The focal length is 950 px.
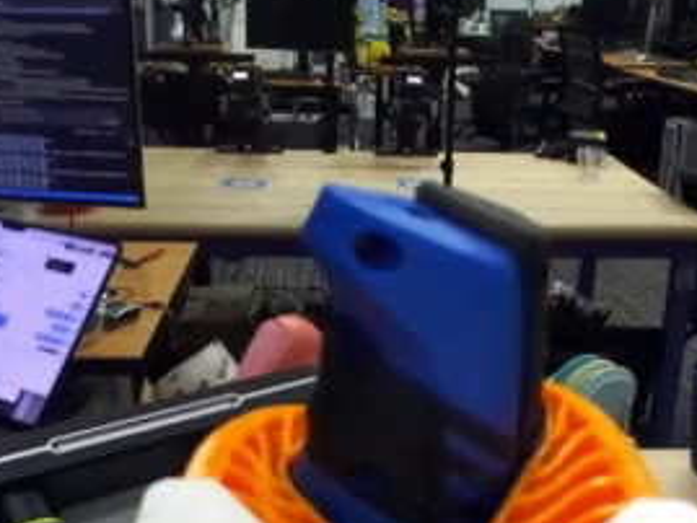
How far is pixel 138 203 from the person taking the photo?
151.8 cm

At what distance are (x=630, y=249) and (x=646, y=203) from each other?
0.787ft

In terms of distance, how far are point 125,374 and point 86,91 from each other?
43.8cm

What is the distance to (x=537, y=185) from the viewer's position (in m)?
2.470

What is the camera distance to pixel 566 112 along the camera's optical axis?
18.205 ft

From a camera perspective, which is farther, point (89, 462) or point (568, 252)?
point (568, 252)

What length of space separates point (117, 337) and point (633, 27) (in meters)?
5.576

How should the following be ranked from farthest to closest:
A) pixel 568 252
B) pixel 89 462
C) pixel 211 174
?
pixel 211 174 → pixel 568 252 → pixel 89 462

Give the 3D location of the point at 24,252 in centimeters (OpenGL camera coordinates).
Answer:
(-34.5, 0.8, -104.1)

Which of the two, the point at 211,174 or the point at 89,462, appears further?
the point at 211,174

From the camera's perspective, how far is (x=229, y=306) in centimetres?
261.8

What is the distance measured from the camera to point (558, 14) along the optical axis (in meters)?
6.521

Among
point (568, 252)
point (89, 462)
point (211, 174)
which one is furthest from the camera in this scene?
point (211, 174)

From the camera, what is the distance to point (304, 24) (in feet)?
15.448

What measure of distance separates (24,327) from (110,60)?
1.970ft

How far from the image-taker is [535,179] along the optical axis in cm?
253.9

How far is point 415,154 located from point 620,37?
12.934 feet

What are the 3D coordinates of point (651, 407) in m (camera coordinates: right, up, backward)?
(0.735, -0.355, -2.236)

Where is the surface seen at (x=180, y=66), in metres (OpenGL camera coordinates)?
(-0.621, 0.725, -3.642)

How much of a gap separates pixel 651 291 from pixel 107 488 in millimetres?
3597

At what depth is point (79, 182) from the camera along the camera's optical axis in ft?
5.041

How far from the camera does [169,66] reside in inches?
144.01
